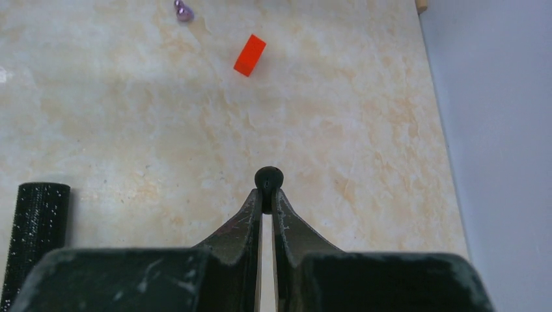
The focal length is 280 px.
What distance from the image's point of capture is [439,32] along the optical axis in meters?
0.588

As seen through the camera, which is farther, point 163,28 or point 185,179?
point 163,28

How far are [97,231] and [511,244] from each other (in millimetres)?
620

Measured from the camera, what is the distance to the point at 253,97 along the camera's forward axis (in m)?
0.400

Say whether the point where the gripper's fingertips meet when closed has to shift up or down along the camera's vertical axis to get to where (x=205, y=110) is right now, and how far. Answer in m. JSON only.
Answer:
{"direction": "up", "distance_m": 0.083}

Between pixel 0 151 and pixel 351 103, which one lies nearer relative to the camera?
pixel 0 151

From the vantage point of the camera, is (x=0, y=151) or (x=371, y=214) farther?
(x=371, y=214)

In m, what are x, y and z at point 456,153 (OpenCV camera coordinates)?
(0.359, -0.010, 0.556)

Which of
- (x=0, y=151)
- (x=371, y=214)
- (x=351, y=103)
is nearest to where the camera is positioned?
(x=0, y=151)

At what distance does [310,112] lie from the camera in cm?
43.3

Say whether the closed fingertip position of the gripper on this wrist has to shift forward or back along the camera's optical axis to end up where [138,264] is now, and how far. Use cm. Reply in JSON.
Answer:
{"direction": "back", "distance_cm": 11.6}

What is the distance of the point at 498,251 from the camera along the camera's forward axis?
0.492m

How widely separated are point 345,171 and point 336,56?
0.200 m

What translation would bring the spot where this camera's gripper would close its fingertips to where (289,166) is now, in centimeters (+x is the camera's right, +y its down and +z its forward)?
(2.3, -0.8, 25.1)

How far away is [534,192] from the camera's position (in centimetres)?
44.5

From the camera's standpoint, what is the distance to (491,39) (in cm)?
49.9

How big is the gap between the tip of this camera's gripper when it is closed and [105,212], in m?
0.239

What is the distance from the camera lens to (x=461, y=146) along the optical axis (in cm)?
54.9

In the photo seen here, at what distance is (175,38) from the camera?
0.373m

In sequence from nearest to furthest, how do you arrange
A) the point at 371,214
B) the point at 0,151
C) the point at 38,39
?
the point at 0,151
the point at 38,39
the point at 371,214

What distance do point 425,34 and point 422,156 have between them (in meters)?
0.296

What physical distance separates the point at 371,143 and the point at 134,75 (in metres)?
0.363

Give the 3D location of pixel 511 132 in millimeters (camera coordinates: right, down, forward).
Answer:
(400, -44, 473)

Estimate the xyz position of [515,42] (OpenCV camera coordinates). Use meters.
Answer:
(0.401, -0.194, 0.467)

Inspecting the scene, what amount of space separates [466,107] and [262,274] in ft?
1.620

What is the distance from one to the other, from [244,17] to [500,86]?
0.454m

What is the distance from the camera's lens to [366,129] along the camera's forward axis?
0.471 m
